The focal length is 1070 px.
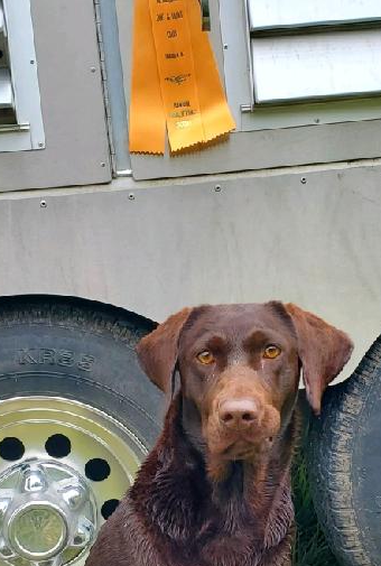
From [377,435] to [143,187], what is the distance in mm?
983

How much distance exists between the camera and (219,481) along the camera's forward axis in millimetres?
2382

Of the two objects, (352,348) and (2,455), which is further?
(2,455)

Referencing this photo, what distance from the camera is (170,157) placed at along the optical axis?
2935 millimetres

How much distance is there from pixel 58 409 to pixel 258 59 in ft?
3.66

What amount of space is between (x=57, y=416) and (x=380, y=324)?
3.15ft

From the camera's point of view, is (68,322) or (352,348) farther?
(68,322)

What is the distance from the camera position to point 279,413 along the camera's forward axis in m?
2.35

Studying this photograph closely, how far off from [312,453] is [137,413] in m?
0.60

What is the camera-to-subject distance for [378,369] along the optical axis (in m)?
3.09

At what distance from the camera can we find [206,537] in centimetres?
239

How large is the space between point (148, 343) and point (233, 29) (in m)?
0.96

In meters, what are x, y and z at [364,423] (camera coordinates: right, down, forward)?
(0.51, 0.41, 3.08)

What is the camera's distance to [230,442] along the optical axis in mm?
2201

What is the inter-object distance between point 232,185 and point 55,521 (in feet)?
3.46

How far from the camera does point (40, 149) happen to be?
2.89 m

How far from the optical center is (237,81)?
2.91m

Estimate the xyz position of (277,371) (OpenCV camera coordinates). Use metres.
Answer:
(0.19, 0.20, 2.36)

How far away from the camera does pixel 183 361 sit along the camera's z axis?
7.83ft

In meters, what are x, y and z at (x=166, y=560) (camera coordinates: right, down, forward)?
(-0.06, 0.63, 2.37)

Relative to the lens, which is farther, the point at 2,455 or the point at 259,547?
the point at 2,455
